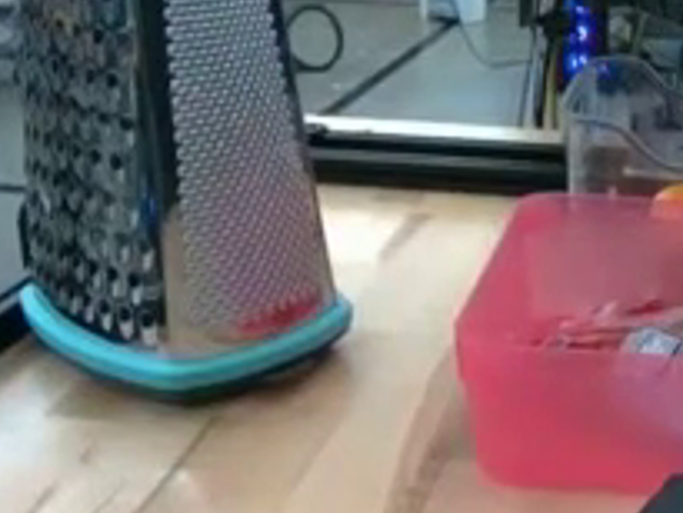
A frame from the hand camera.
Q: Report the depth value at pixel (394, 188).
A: 786 millimetres
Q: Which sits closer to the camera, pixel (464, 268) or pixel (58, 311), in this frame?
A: pixel (58, 311)
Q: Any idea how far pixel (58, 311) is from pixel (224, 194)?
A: 114 millimetres
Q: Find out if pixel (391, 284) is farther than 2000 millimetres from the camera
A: no
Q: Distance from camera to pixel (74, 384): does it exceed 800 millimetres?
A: no
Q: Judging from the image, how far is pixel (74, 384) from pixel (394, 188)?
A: 310 millimetres
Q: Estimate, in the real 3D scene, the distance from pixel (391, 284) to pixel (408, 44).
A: 4347 millimetres
